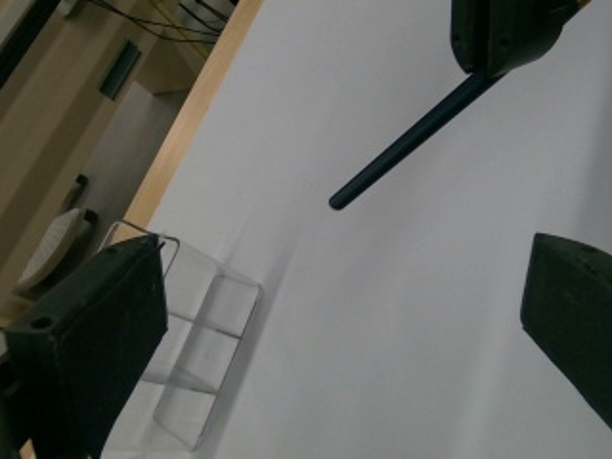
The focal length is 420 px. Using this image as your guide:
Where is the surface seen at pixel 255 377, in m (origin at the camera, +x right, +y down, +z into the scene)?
(-0.035, 0.103, 0.287)

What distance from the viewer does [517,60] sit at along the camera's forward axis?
0.128 meters

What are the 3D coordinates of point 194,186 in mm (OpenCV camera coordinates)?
(-116, -44, 428)

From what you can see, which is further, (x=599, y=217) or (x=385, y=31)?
(x=385, y=31)

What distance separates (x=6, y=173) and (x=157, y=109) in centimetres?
86.6

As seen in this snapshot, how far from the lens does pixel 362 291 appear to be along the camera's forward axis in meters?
0.270

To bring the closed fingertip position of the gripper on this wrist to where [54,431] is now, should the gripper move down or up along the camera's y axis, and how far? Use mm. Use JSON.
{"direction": "down", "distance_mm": 23}

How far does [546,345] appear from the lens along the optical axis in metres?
0.092

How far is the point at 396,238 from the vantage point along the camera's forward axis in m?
0.274

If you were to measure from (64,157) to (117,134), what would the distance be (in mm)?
816

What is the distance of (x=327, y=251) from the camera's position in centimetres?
30.0

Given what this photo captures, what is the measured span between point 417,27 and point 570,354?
0.331m

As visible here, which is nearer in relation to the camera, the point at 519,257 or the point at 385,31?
the point at 519,257

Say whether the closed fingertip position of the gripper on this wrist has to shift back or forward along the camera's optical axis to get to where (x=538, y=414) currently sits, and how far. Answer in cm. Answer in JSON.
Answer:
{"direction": "forward", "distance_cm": 7.9}

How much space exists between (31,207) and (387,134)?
1.310 metres

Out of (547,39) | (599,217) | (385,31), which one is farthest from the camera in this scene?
(385,31)

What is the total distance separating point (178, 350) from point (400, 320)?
14.0 centimetres

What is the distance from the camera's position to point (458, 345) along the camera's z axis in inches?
8.85

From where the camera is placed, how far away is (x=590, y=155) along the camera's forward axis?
0.230 m

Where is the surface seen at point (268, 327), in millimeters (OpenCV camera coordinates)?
(-27, 71, 299)

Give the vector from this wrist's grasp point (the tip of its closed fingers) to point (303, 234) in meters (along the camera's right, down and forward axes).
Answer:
(-0.011, -0.004, 0.206)

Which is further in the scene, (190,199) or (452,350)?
(190,199)

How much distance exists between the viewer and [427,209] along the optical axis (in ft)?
0.888

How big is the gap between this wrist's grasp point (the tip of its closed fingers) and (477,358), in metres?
0.144

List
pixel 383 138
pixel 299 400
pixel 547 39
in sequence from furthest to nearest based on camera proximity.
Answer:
pixel 383 138
pixel 299 400
pixel 547 39

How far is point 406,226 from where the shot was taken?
274mm

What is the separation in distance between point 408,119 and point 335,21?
17.3 cm
